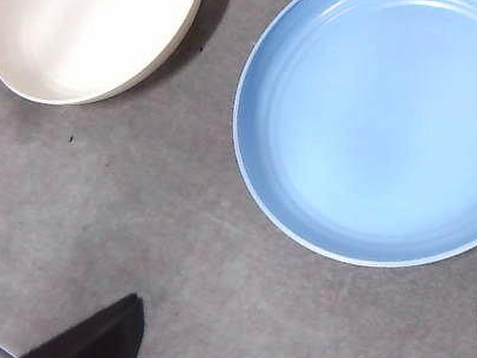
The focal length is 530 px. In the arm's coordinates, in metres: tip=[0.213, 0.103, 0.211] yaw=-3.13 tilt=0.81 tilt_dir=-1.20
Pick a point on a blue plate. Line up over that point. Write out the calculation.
Blue plate: pixel (404, 108)
Where the gripper would land: (427, 357)
Error right in the picture ≈ -0.002 m
Error up in the picture ≈ 0.147 m
Picture right, in the arm's axes = (cos(yaw), sin(yaw)) = (cos(-3.13), sin(-3.13)) = (-1.000, -0.012)
Picture up, in the arm's axes = (-sin(yaw), cos(yaw)) = (0.012, -1.000)
Move = error right × picture right + error up × picture up = -0.002 × (-1.000, -0.012) + 0.147 × (0.012, -1.000) = (0.004, -0.147) m
Target = tip + move = (0.213, 0.103) + (0.004, -0.147) = (0.217, -0.044) m
Length of the move = √(0.004² + (-0.147)²) = 0.147 m
Lined up already (within 0.02 m)? 0.147 ≥ 0.02, so no
